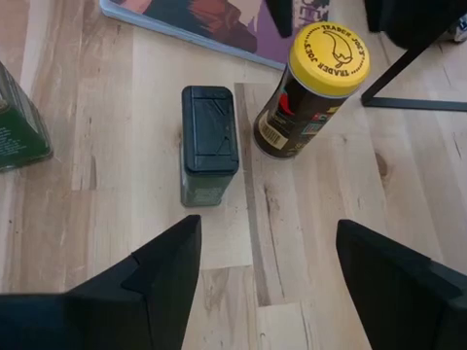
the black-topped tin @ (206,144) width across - 3.3 centimetres
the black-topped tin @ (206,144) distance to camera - 18.1 centimetres
